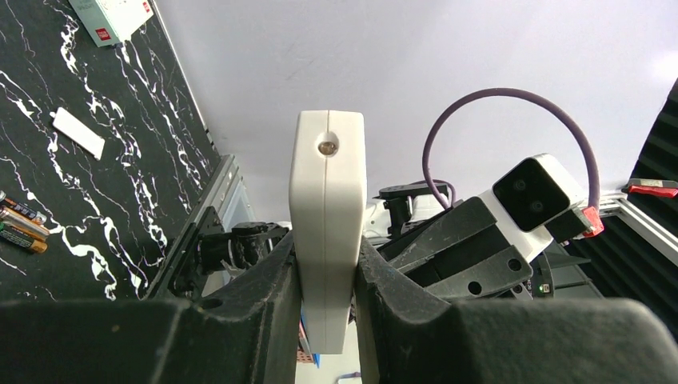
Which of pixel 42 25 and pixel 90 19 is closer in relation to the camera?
pixel 42 25

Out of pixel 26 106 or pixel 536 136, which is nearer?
pixel 26 106

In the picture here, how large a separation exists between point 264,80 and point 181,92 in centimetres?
16.4

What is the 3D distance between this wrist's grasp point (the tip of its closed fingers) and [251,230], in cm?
39.5

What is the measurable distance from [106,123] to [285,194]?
1.603 ft

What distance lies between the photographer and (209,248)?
550 mm

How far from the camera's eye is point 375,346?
0.241 ft

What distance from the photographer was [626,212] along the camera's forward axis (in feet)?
2.769

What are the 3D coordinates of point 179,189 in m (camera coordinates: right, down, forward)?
(-0.244, -0.010, 0.548)

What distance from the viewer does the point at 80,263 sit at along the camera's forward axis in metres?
0.338

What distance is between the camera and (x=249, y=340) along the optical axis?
0.053m

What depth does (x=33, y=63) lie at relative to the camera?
0.322m

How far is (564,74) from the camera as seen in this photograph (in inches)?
26.84

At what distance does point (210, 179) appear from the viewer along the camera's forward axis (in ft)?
2.257

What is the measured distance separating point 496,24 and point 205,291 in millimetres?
699

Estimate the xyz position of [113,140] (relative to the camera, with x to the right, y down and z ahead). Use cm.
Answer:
(-26.5, -6.6, 41.4)

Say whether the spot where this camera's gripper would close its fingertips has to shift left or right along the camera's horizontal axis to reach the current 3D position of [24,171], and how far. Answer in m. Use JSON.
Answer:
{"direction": "left", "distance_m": 0.266}

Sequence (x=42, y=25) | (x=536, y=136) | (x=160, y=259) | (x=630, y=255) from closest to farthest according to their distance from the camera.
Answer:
(x=42, y=25), (x=160, y=259), (x=536, y=136), (x=630, y=255)

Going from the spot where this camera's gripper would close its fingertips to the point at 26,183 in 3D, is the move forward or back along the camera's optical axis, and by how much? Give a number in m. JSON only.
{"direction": "forward", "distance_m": 0.148}

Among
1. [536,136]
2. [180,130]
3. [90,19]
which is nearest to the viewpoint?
[90,19]

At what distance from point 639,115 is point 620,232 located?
2.746 metres

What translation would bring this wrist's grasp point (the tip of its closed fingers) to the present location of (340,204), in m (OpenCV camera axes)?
(0.004, -0.015, -0.066)

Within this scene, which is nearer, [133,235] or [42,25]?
[42,25]

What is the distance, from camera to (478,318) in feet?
0.108

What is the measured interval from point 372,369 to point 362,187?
4.3 cm

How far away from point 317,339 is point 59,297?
291 mm

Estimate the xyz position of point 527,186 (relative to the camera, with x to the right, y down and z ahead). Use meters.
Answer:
(0.132, -0.006, 0.234)
